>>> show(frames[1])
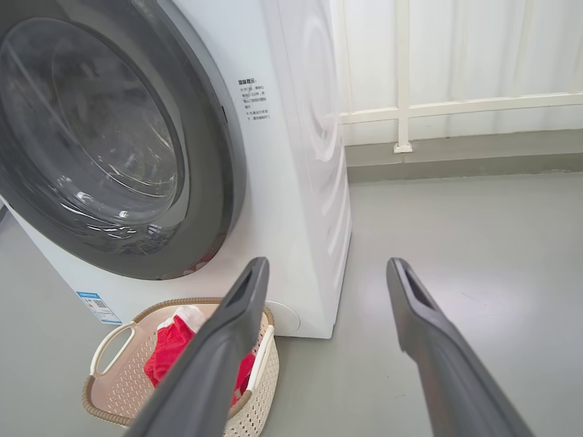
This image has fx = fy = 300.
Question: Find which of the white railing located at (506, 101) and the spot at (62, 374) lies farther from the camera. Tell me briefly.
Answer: The white railing located at (506, 101) is the farther one.

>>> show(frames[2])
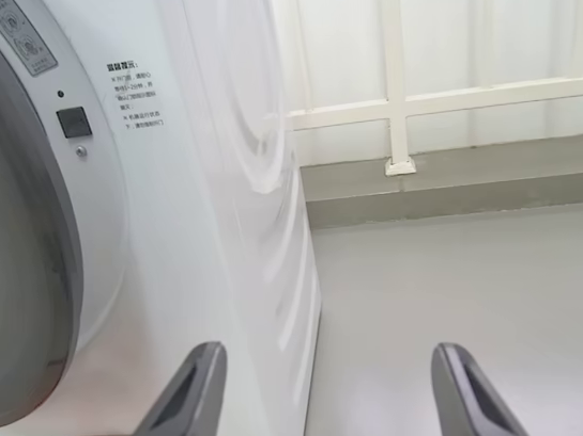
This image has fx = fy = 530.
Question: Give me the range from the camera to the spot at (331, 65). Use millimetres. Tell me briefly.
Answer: I'd estimate 1398 mm.

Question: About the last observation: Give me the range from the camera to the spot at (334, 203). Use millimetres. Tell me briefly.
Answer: 1316 mm, roughly.

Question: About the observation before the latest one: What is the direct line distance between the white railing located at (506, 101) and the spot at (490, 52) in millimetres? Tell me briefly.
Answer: roughly 189 mm

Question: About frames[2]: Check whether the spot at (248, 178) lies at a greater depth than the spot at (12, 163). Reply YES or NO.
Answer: YES

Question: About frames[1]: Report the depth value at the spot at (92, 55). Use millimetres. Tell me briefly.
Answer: It's about 414 mm away.

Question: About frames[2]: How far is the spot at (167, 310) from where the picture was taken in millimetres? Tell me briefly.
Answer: 483 mm.

